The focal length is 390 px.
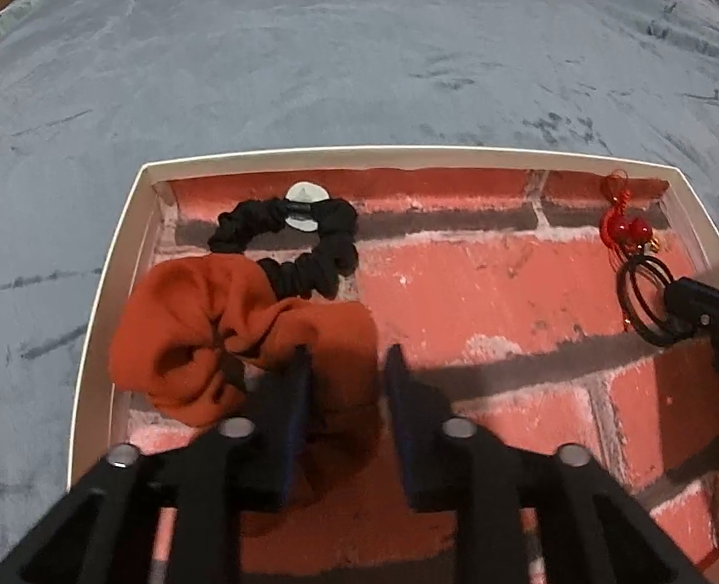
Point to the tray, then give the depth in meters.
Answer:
(108, 282), 0.130 meters

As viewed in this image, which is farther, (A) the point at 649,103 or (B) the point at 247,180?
(A) the point at 649,103

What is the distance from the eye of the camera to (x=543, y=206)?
0.20 m

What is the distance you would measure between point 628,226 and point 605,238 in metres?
0.02

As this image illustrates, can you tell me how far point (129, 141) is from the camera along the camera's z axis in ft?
0.70

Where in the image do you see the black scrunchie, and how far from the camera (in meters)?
(295, 245), 0.178 meters

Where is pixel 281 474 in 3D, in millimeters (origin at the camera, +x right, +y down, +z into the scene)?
(-15, 36, 69)

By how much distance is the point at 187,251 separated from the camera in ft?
0.57

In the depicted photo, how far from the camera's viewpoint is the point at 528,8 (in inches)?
15.15

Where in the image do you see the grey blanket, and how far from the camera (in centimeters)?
(345, 33), 29.0 centimeters

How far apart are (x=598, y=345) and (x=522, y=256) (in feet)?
0.20

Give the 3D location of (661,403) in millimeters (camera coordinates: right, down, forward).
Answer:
(153, 61, 145)

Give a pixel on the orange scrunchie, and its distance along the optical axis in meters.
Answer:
(233,339), 0.117 meters

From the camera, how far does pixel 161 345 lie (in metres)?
0.10

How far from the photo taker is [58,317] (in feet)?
0.49

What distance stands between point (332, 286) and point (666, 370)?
0.596 ft

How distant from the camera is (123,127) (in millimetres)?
220

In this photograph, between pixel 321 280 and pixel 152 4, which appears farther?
pixel 152 4

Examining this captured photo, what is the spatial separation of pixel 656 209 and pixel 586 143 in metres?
0.07

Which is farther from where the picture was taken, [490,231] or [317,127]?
[317,127]

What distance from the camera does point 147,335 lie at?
0.335 feet
